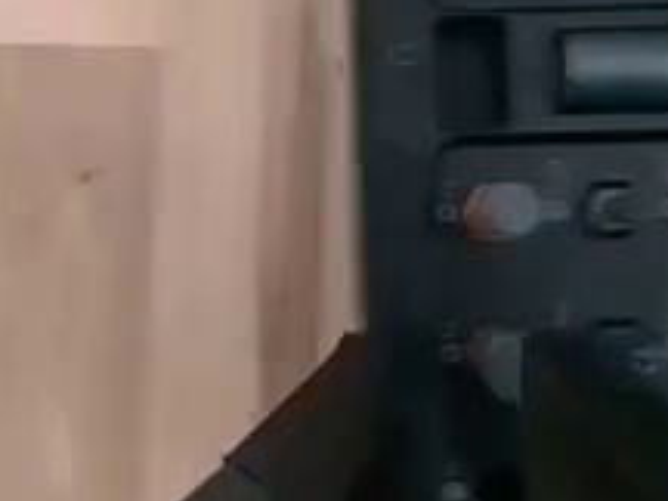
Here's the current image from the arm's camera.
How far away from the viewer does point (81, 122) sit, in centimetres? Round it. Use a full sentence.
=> In this image, the depth of point (81, 122) is roughly 16 centimetres.
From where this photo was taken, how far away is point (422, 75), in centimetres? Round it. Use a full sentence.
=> Measured from the camera, point (422, 75) is 13 centimetres away.
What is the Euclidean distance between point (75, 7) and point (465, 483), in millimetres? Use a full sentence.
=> The straight-line distance between point (75, 7) and point (465, 483) is 93 millimetres.
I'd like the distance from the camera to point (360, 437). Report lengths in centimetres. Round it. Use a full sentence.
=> Measured from the camera, point (360, 437) is 8 centimetres away.
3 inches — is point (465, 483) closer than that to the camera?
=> no
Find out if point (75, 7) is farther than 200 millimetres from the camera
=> no
